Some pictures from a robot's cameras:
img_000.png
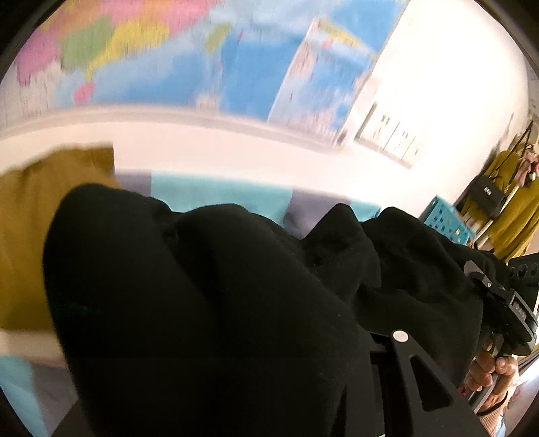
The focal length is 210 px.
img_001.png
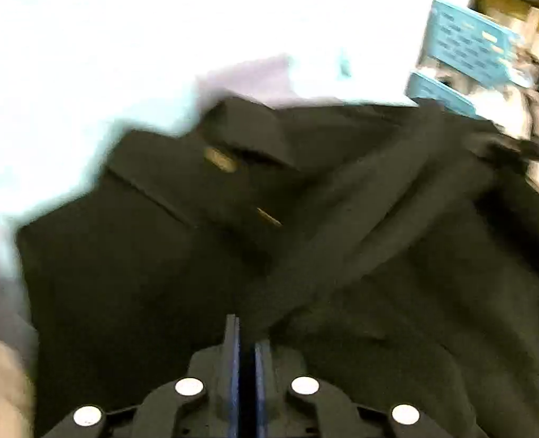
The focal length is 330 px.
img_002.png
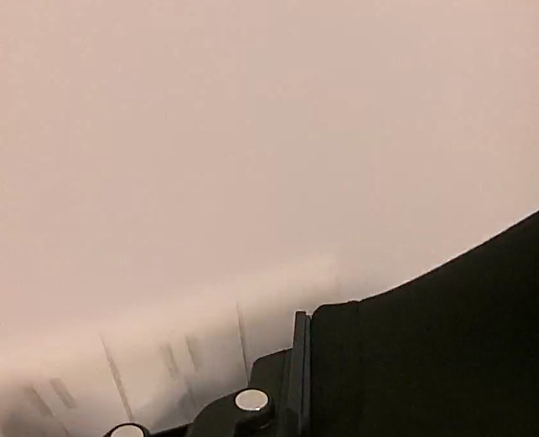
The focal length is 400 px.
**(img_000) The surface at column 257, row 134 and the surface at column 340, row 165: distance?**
About 179 millimeters apart.

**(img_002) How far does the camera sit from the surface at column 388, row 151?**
Close to 251 millimeters.

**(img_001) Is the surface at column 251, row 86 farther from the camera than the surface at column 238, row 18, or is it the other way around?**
The surface at column 251, row 86.

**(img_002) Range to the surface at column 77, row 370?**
Close to 165 millimeters.

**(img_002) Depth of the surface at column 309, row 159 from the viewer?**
Roughly 217 millimeters from the viewpoint.

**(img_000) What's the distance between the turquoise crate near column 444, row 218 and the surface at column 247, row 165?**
Roughly 764 millimeters.

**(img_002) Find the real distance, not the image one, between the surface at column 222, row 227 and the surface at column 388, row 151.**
Close to 126 millimeters.

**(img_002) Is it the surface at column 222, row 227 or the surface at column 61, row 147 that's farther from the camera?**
The surface at column 222, row 227 is further.

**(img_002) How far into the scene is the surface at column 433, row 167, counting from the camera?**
281 millimeters or so.

